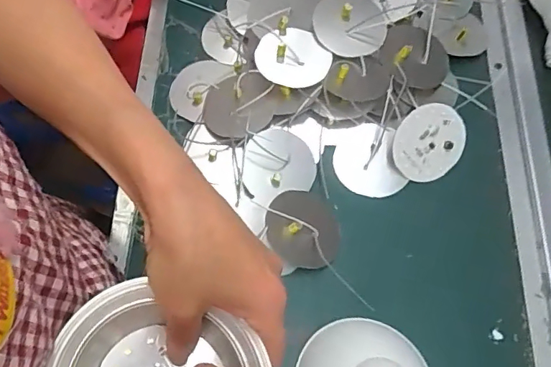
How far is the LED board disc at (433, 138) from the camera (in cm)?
46.1
